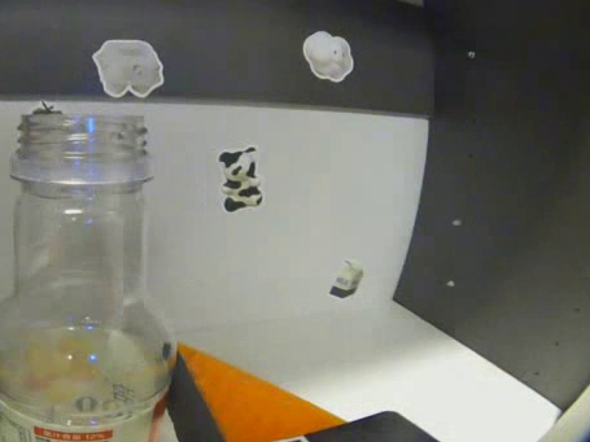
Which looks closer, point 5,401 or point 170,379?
point 5,401

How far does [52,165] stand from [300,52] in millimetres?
252

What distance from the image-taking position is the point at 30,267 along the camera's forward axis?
0.299 ft

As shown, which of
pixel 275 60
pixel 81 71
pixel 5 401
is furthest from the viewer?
pixel 275 60

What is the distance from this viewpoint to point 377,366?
12.91 inches

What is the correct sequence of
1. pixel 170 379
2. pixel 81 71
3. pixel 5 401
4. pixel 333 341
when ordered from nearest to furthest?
pixel 5 401 < pixel 170 379 < pixel 81 71 < pixel 333 341

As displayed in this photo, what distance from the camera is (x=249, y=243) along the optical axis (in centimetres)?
31.9

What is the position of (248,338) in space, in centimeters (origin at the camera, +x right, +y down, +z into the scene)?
(-3.1, 11.0, 33.7)

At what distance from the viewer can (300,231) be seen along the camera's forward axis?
34.1 cm

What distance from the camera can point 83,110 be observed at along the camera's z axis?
223 mm

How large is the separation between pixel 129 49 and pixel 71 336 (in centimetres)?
21.1

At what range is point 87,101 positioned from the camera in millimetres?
222

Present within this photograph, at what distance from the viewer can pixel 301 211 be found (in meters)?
0.335

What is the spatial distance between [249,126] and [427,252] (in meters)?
0.227

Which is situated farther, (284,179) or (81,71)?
(284,179)

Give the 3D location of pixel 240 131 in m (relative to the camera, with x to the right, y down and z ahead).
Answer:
(-0.036, -0.070, 0.284)

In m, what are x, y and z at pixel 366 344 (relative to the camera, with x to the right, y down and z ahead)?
(0.075, 0.121, 0.362)

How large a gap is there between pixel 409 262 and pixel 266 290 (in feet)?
0.531

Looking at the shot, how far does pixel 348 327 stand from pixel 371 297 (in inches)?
1.93

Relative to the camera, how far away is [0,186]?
21.0cm

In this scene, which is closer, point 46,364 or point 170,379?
point 46,364

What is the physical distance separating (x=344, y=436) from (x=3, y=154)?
249 mm

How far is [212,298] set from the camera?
321 millimetres
